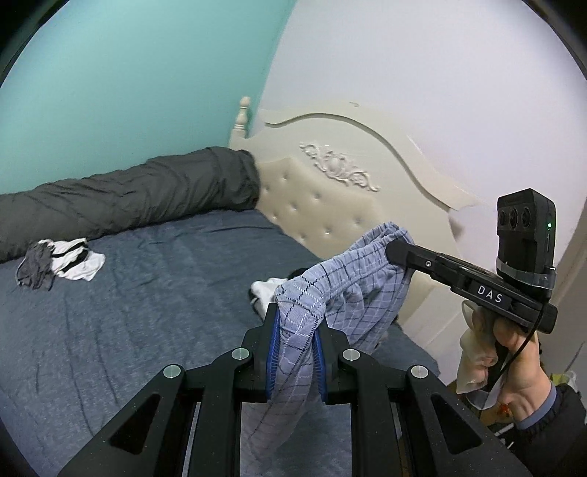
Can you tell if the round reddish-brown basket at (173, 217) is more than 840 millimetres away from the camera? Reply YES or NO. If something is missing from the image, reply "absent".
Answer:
absent
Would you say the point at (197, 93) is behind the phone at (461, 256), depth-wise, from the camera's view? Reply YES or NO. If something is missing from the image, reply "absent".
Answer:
absent
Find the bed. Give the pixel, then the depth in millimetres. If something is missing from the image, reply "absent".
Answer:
(128, 330), 447 millimetres
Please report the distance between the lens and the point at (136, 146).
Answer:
Roughly 787 millimetres from the viewpoint.
